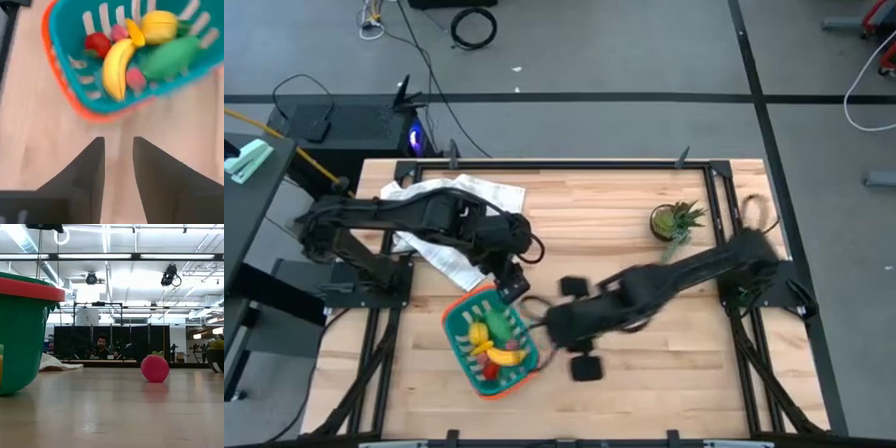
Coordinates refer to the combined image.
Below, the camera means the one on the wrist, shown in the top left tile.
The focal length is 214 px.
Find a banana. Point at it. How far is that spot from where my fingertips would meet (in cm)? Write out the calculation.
Where the fingertips would meet: at (121, 143), depth ≈ 10.9 cm
Banana: at (117, 65), depth ≈ 29.9 cm
Ahead = object depth - fingertip depth = 29.9 - 10.9 = 19.0 cm
Right of the fingertips ≈ 1.2 cm
Down from the fingertips ≈ -7.7 cm
Straight-line distance = √(ahead² + right² + down²) = √(19.0² + 1.2² + (-7.7)²) = 20.5 cm
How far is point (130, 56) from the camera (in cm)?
31.6
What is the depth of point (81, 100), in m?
0.238
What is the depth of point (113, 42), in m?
0.334
